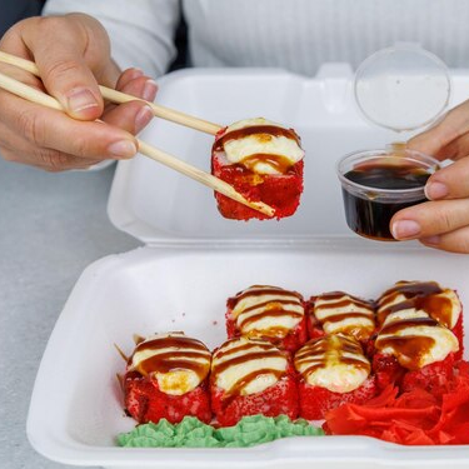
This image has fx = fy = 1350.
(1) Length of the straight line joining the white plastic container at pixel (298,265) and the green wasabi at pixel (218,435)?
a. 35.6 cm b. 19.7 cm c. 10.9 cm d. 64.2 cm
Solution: c
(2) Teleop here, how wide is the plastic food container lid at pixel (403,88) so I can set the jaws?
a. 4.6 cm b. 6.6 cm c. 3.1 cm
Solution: a
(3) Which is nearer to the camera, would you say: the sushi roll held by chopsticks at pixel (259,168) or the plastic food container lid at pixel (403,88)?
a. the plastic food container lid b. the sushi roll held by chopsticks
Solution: b
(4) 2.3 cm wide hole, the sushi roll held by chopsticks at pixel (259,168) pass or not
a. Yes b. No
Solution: b
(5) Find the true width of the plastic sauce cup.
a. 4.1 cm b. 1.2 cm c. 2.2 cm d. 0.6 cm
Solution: a
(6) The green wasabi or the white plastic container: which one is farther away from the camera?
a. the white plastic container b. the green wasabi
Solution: a
